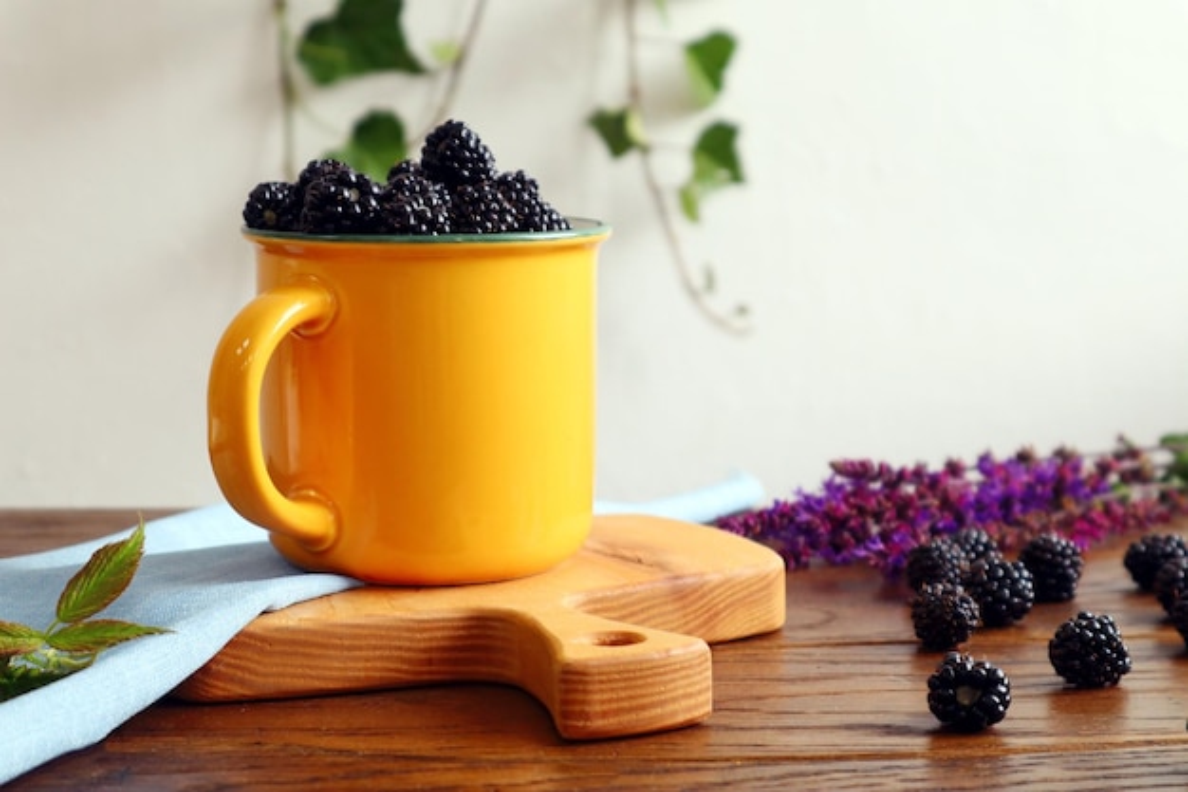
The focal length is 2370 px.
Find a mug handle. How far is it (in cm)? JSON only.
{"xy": [245, 413], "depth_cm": 58.0}
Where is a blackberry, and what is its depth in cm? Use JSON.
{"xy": [1090, 652], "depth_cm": 58.5}
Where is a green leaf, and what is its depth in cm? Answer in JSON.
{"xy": [97, 635], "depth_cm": 55.2}
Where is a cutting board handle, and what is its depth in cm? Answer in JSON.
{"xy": [612, 675], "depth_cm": 54.5}
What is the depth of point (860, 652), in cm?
61.9
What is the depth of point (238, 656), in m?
0.571
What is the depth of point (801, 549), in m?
0.716
